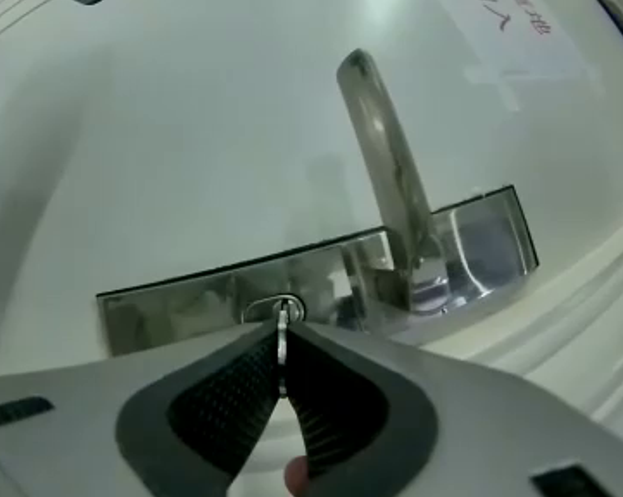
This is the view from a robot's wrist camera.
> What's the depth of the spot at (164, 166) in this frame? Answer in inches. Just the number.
6.9
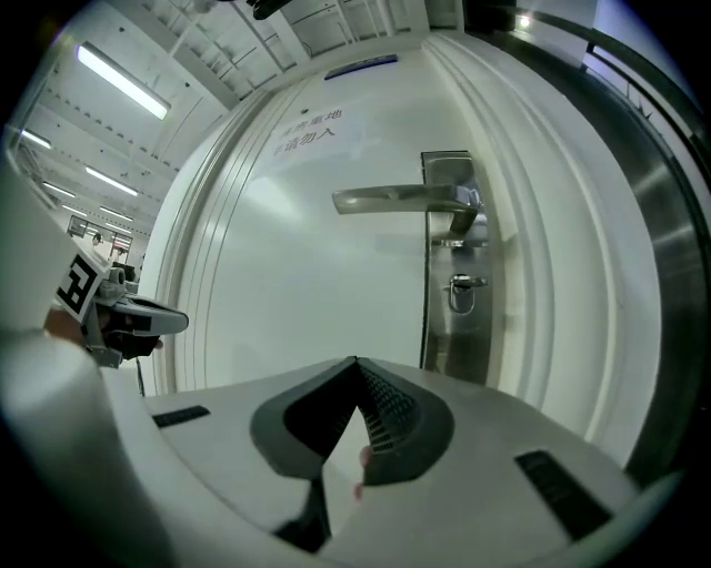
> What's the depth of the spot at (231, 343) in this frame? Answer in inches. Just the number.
10.4
